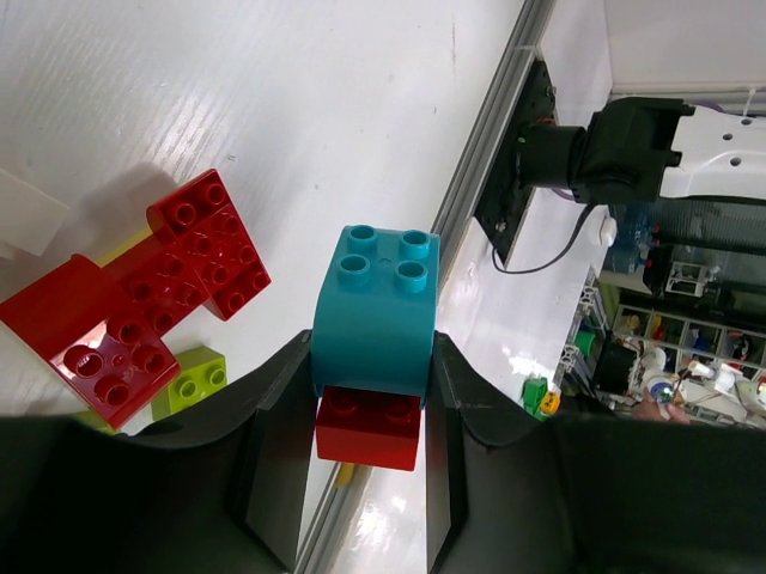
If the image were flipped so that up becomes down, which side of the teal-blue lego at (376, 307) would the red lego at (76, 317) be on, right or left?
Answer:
left
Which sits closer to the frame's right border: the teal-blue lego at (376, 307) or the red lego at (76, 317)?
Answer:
the teal-blue lego
